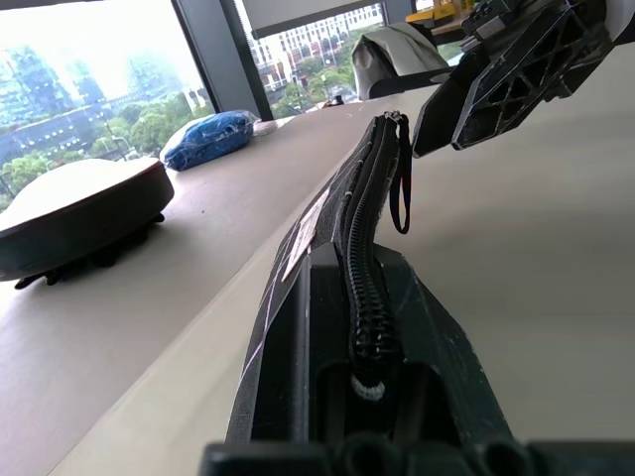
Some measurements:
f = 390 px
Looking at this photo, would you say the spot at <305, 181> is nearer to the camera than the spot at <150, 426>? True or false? false
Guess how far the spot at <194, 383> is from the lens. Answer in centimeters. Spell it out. twenty centimetres
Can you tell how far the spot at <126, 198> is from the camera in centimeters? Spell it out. thirty-six centimetres
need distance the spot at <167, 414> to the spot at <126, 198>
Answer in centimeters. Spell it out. twenty-four centimetres
